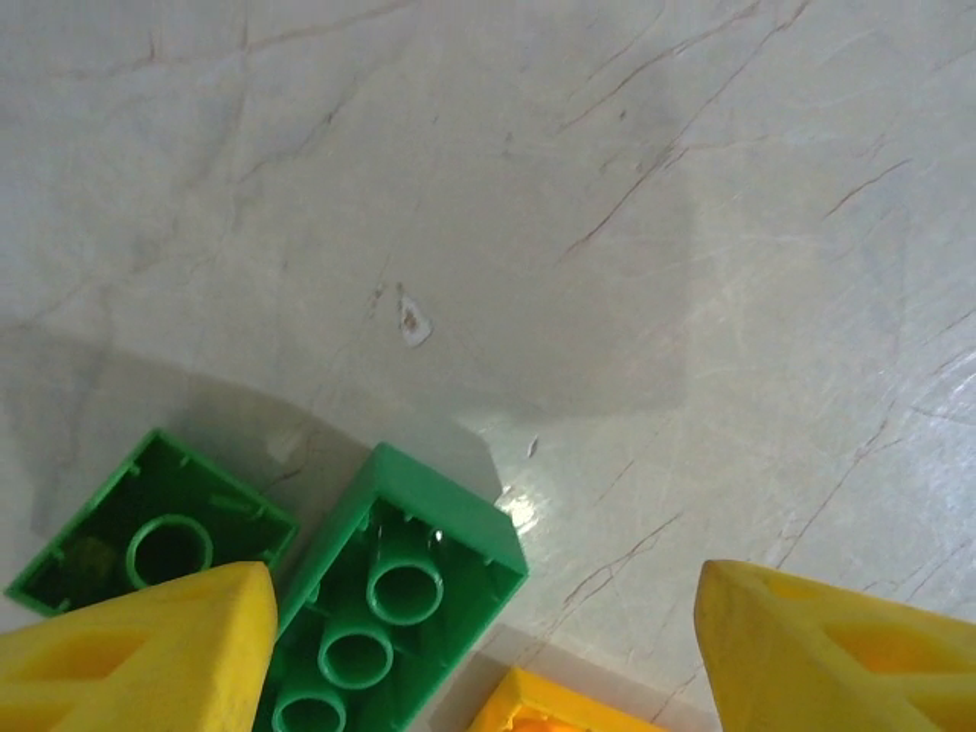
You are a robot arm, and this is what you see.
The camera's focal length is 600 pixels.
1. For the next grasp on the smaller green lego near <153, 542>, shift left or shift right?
The smaller green lego near <153, 542>? left.
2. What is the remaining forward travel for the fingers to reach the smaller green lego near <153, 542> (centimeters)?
Roughly 1.1 centimeters ahead of the tips.
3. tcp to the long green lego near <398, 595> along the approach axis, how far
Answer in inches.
Roughly 0.4 inches.
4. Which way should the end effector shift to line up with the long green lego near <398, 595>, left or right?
Left!
